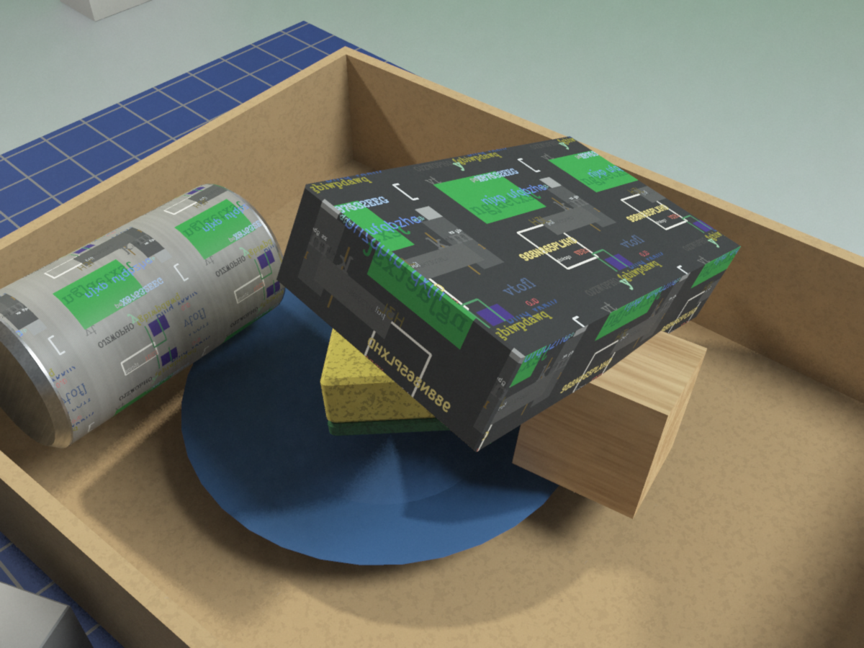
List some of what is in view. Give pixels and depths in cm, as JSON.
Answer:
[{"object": "box", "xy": [499, 275], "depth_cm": 28.6}, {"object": "can", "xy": [132, 311], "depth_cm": 35.5}]

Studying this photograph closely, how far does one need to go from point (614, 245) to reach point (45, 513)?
219mm

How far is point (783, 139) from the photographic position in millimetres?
2091

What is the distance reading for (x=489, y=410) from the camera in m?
0.265

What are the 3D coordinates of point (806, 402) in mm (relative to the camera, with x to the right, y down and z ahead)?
(177, 37, 430)

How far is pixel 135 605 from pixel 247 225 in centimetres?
17.1

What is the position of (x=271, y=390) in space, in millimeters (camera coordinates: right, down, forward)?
(-75, 31, 426)

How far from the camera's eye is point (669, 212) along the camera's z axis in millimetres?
385

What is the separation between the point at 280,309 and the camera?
450 millimetres

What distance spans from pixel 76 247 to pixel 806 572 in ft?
1.156

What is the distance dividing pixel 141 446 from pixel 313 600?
11.4cm

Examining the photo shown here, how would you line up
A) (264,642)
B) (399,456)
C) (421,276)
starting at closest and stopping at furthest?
1. (421,276)
2. (264,642)
3. (399,456)

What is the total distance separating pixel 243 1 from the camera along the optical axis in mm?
2593

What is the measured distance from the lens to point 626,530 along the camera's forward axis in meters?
0.379

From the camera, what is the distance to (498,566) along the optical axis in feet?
1.204

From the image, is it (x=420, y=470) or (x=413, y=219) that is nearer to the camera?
(x=413, y=219)

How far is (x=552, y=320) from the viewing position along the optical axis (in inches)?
10.83

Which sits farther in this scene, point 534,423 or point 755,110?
point 755,110
